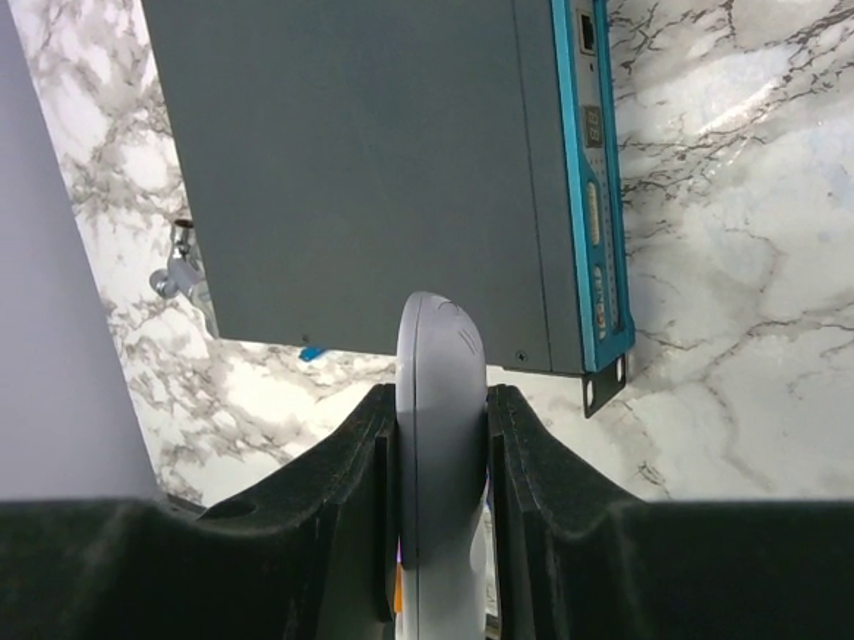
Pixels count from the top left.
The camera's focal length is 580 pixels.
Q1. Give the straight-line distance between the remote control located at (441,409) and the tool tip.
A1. 24 mm.

